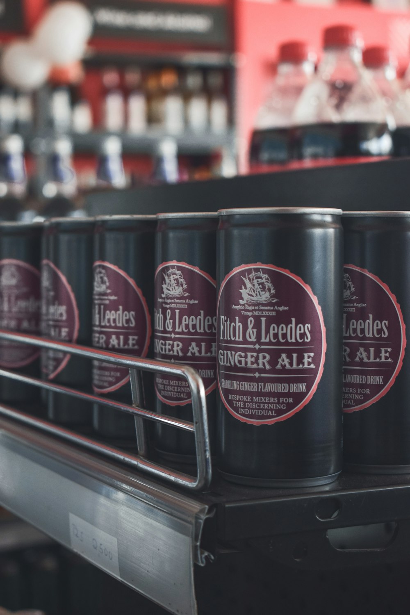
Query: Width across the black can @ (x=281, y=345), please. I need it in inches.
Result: roughly 2.1 in
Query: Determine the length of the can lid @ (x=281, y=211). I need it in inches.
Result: Looks like 2.1 in.
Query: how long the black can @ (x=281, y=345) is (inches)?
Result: close to 4.7 in
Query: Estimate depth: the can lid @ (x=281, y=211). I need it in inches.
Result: Approximately 19.6 in.
